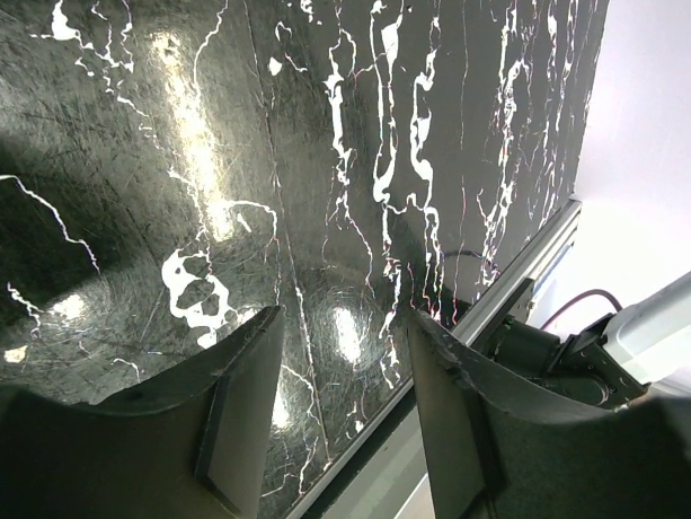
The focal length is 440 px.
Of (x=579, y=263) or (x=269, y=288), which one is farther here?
(x=579, y=263)

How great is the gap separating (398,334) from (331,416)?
79 millimetres

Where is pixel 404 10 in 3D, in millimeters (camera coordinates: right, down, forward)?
(31, -130, 227)

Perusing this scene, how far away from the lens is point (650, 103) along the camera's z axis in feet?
1.822

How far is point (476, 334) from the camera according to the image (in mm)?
465

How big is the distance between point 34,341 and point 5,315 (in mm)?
12

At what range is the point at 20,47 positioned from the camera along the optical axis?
4.54 inches

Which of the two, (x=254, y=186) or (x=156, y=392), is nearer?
(x=156, y=392)

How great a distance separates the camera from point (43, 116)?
0.123 metres

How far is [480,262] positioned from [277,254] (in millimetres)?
264

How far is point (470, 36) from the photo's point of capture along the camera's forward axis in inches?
11.26

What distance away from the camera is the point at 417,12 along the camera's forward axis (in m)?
0.237

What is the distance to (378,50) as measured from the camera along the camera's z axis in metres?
0.221

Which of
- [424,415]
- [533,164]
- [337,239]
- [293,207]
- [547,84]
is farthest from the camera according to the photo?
[533,164]

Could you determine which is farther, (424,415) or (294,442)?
(294,442)

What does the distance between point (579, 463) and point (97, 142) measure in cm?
14.7

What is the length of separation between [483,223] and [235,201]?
271 millimetres

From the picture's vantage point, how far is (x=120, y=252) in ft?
0.495

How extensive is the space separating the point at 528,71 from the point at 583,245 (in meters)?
0.438

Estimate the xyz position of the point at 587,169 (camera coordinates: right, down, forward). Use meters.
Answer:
(0.362, -0.134, 0.647)

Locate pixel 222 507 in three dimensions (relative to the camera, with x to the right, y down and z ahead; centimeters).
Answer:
(-2.4, 4.8, 8.4)

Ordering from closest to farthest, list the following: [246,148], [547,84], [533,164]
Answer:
[246,148]
[547,84]
[533,164]

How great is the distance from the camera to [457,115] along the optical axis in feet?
0.991
